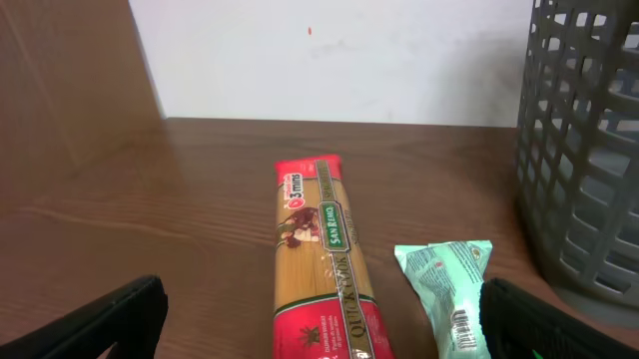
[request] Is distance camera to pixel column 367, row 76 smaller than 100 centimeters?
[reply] yes
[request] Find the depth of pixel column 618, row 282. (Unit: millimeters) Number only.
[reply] 222
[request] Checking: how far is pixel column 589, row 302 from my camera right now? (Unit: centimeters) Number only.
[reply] 25.4
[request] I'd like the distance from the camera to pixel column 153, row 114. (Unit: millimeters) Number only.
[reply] 696
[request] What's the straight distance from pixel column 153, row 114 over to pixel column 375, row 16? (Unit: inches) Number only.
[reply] 19.6
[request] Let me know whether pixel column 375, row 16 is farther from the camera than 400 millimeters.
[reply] yes
